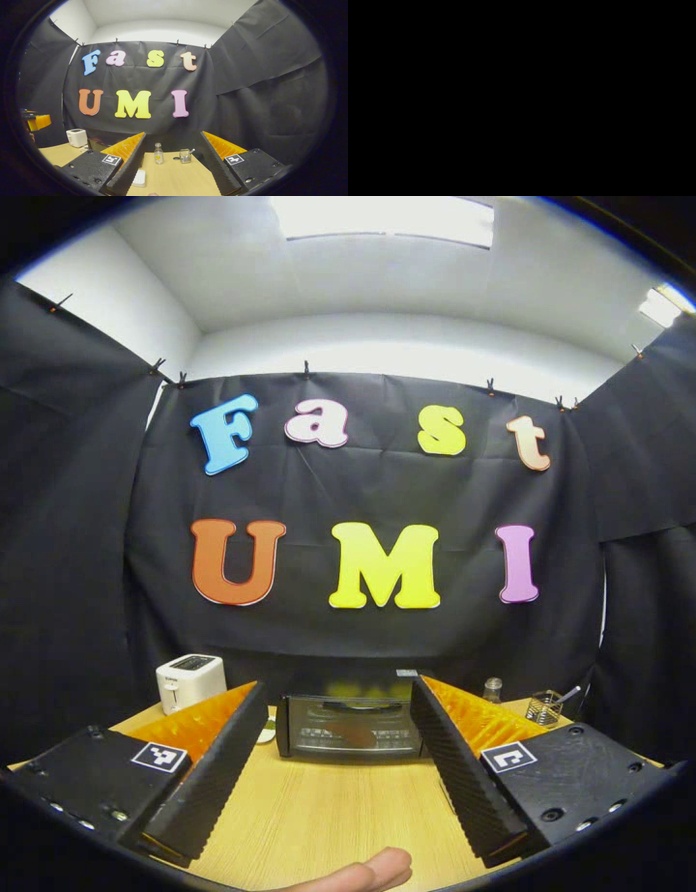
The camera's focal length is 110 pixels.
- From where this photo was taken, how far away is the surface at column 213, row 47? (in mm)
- approximately 1167 mm
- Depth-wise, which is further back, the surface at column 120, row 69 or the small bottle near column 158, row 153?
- the surface at column 120, row 69
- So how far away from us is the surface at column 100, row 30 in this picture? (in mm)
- approximately 1399 mm
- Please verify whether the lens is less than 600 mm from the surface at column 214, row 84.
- no
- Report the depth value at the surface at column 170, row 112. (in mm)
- approximately 1004 mm
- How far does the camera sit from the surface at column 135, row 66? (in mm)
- approximately 1053 mm
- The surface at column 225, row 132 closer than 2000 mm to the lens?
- yes
